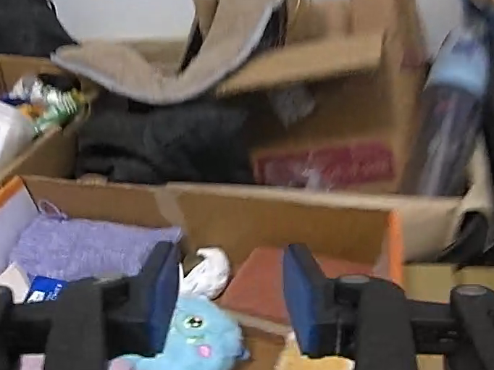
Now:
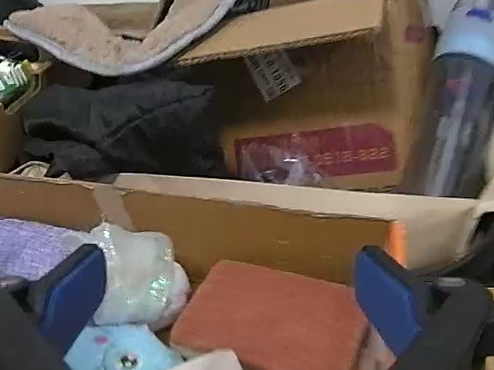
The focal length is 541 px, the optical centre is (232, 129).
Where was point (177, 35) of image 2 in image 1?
[212, 70]
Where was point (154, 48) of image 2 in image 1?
[193, 80]
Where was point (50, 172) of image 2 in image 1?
[112, 181]
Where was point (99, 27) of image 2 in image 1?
[141, 62]
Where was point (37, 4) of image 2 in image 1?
[71, 40]
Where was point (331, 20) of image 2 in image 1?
[340, 57]
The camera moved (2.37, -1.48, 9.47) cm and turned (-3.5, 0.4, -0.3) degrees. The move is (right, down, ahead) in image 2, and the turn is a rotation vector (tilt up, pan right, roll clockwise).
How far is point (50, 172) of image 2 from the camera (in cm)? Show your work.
Same point in image 1: (112, 181)
Lens distortion: too large to triangulate
Depth by eye ≈ 40.4 cm
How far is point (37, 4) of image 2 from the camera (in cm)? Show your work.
Same point in image 1: (71, 40)
Lens distortion: too large to triangulate
Depth by eye ≈ 77.9 cm
